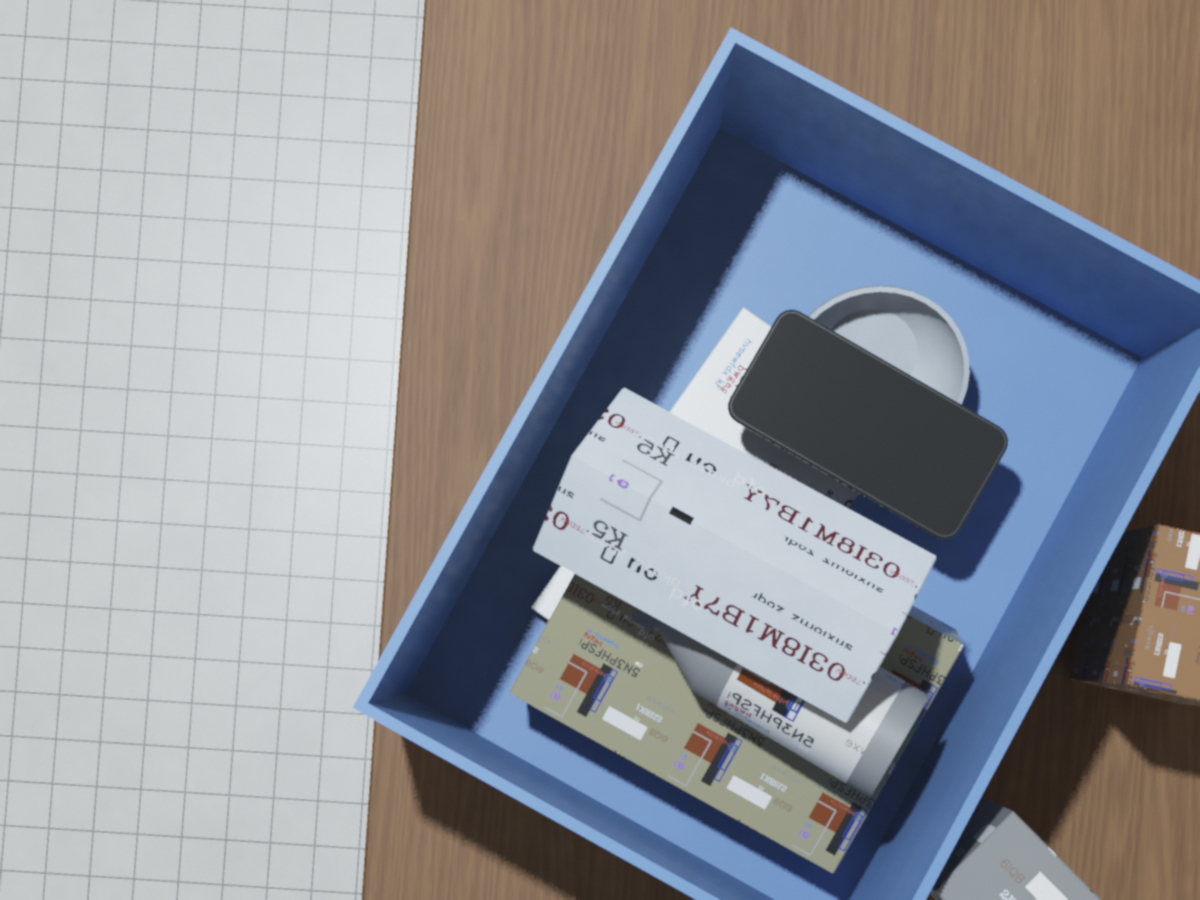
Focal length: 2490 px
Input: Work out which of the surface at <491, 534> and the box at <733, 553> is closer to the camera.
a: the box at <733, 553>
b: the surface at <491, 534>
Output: a
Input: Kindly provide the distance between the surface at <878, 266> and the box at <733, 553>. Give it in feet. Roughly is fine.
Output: 1 foot.
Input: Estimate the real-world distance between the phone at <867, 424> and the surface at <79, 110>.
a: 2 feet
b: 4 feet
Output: b
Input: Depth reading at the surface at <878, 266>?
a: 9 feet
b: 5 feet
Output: b
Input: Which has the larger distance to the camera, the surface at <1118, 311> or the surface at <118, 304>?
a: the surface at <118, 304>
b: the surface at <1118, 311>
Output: a
